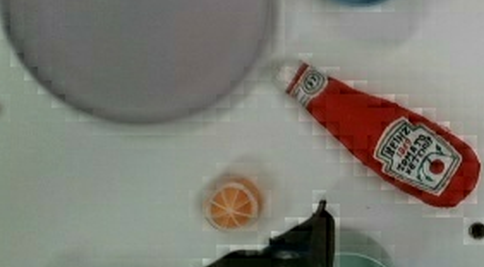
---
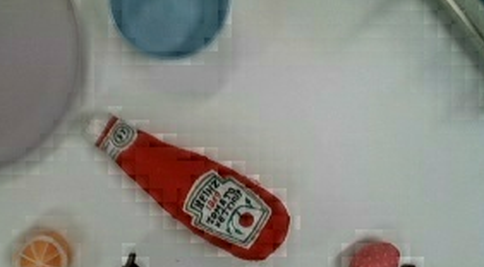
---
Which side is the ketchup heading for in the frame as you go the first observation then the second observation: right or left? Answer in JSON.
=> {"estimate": "left"}
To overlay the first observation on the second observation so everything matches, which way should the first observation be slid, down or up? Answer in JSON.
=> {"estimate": "down"}
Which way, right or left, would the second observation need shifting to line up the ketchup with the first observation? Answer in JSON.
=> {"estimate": "right"}
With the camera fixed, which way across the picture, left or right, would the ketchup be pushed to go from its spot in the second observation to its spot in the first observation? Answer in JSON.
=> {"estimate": "right"}
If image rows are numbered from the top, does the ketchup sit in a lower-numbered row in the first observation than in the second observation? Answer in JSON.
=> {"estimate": "yes"}
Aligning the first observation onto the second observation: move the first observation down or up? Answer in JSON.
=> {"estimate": "down"}
